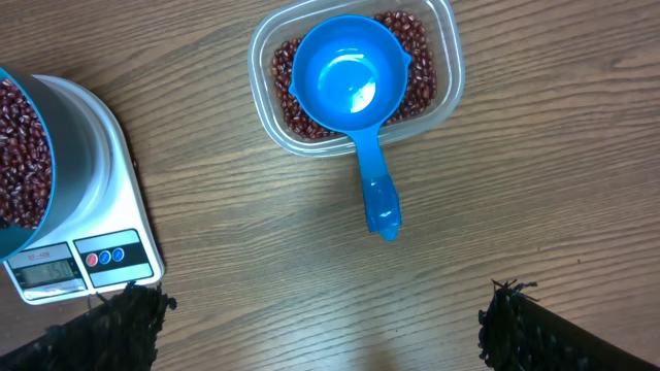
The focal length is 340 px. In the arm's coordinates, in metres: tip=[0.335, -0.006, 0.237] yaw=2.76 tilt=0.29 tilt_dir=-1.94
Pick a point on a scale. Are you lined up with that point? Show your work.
Scale: pixel (97, 254)
Spot straight below the gripper: (329, 185)
Error right in the image ≈ -0.234 m
Error up in the image ≈ -0.070 m
Image right, in the arm's axes = (cos(yaw), sin(yaw)) = (cos(2.76), sin(2.76)) = (-0.928, 0.372)
Image up, in the arm's axes = (-sin(yaw), cos(yaw)) = (-0.372, -0.928)
Move = error right × image right + error up × image up = -0.234 × (-0.928, 0.372) + (-0.070) × (-0.372, -0.928) = (0.243, -0.022) m
Target = tip + move = (0.335, -0.006) + (0.243, -0.022) = (0.578, -0.028) m
Distance to move = √(0.243² + (-0.022)²) = 0.244 m
Lined up (within 0.02 m)? 0.244 ≥ 0.02, so no
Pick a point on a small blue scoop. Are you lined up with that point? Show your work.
Small blue scoop: pixel (352, 61)
Spot straight below the gripper: (329, 185)
Error right in the image ≈ 0.019 m
Error up in the image ≈ 0.114 m
Image right, in the arm's axes = (cos(yaw), sin(yaw)) = (cos(2.76), sin(2.76)) = (-0.928, 0.372)
Image up, in the arm's axes = (-sin(yaw), cos(yaw)) = (-0.372, -0.928)
Move = error right × image right + error up × image up = 0.019 × (-0.928, 0.372) + 0.114 × (-0.372, -0.928) = (-0.060, -0.099) m
Target = tip + move = (0.335, -0.006) + (-0.060, -0.099) = (0.275, -0.105) m
Distance to move = √((-0.060)² + (-0.099)²) = 0.116 m
Lined up (within 0.02 m)? 0.116 ≥ 0.02, so no
